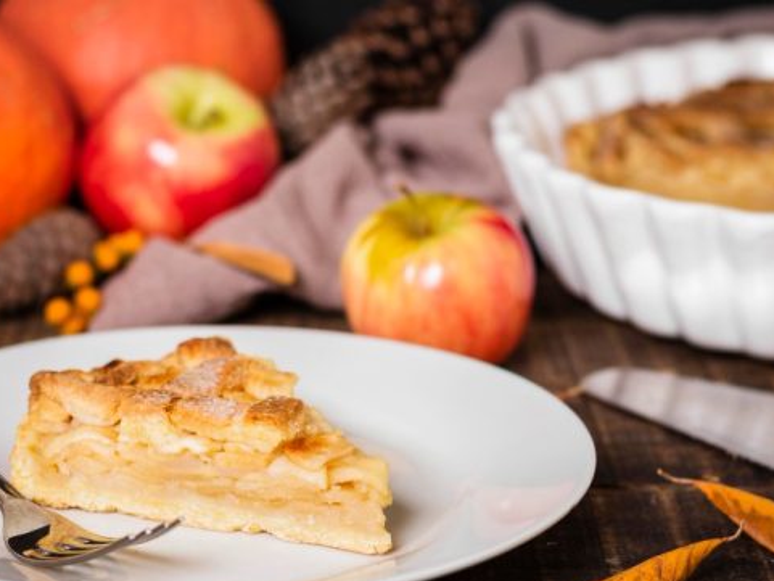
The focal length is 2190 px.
**Question:** Test: the red apple at 176,152 width greater than 50 mm?
**Answer:** yes

**Question:** Please tell me the depth of the silver knife as seen from the camera. (Unit: millimetres)
**Answer:** 685

